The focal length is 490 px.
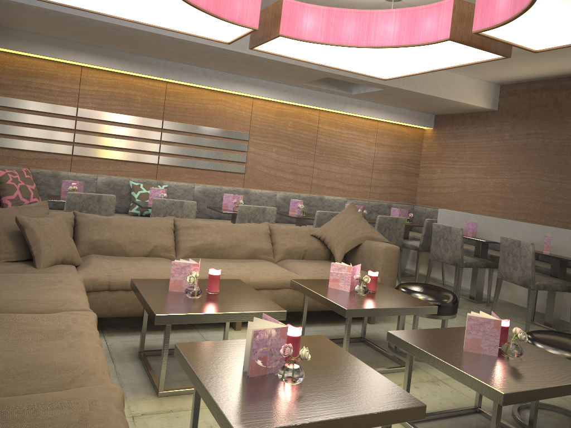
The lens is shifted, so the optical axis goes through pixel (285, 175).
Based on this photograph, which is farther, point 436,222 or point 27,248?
point 436,222

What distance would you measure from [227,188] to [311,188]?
1.26m

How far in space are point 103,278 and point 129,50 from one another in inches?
117

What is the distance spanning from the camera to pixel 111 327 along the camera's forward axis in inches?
123

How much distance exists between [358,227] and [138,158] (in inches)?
108

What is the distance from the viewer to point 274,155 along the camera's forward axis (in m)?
6.28

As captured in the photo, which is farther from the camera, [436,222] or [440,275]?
[440,275]

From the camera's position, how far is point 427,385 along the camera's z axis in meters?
2.77

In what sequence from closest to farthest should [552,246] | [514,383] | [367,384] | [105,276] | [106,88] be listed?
[367,384] → [514,383] → [105,276] → [552,246] → [106,88]

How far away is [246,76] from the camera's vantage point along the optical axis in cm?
585

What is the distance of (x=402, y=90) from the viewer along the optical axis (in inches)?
220

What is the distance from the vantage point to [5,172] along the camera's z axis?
14.9 feet

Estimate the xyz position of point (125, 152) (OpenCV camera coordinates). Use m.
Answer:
(-1.77, -0.25, 5.45)

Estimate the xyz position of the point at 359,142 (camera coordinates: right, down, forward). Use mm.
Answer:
(1027, -457, 6853)

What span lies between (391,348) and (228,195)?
242 cm

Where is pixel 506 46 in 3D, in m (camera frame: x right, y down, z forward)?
(1.25, -0.73, 2.78)

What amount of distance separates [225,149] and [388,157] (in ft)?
8.14

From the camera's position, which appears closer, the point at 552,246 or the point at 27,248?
the point at 27,248

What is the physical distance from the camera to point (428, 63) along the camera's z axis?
10.4 feet

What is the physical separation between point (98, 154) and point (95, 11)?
8.98 feet

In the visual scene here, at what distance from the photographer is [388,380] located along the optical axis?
1750 millimetres

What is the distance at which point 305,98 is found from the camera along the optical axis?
622 centimetres

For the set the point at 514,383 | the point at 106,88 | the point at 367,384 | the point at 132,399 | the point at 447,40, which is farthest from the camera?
the point at 106,88
